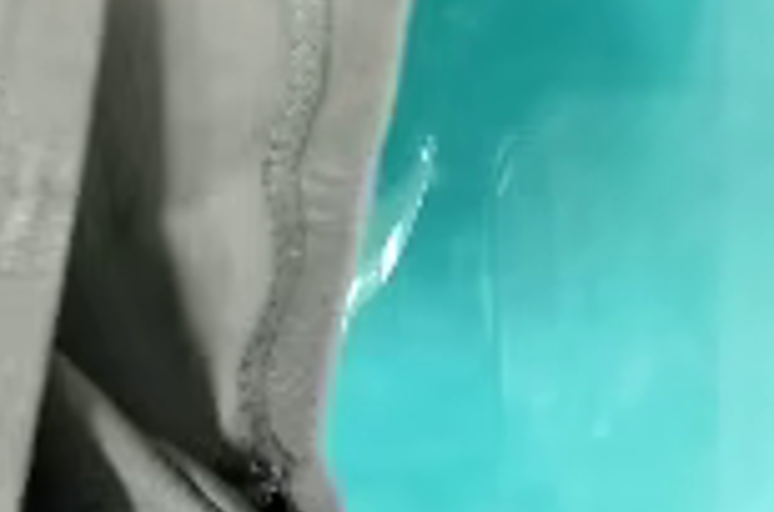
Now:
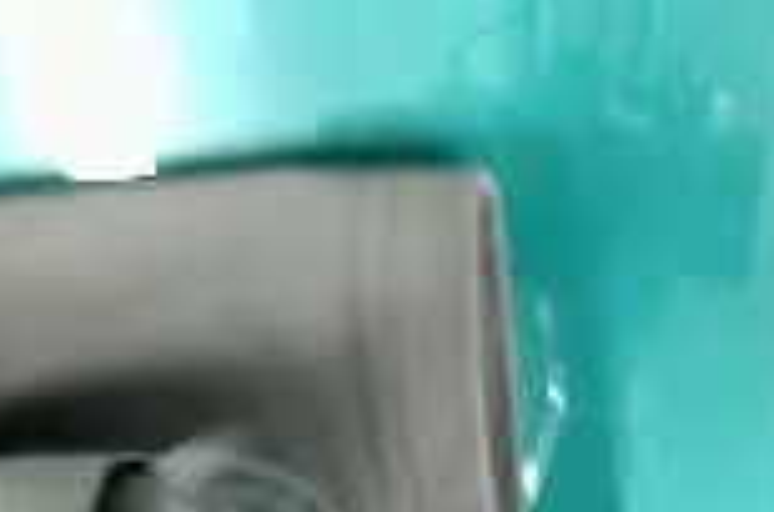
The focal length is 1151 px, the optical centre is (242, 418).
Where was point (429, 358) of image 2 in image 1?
out of view
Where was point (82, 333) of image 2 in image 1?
out of view
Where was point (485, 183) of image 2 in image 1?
out of view
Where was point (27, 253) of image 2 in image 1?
out of view
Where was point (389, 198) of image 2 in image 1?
out of view
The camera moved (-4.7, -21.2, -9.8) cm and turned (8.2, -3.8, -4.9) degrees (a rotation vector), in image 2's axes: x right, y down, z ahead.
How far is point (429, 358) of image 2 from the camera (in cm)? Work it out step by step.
Match in image 1: out of view, so can't triangulate
Depth by eye ≈ 21.2 cm
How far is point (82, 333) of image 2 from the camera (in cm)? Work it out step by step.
Match in image 1: out of view, so can't triangulate
Depth by eye ≈ 22.0 cm
